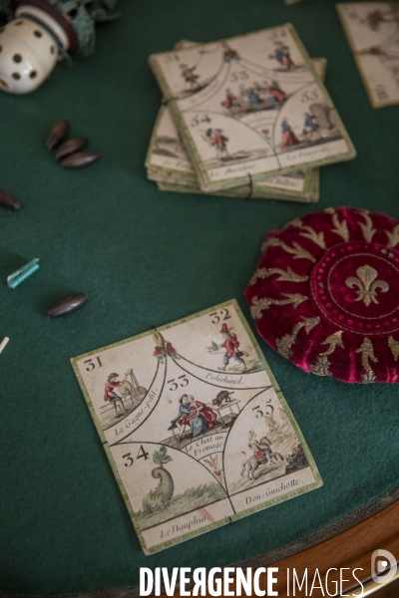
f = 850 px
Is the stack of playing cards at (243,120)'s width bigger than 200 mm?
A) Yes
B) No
B) No
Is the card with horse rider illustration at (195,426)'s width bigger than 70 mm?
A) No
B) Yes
B) Yes
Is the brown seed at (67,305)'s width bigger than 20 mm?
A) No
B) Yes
A) No
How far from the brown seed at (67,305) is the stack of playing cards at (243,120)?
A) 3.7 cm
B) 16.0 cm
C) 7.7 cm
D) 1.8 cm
B) 16.0 cm
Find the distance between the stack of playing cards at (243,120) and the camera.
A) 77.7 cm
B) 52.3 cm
B) 52.3 cm
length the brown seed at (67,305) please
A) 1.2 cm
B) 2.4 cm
B) 2.4 cm
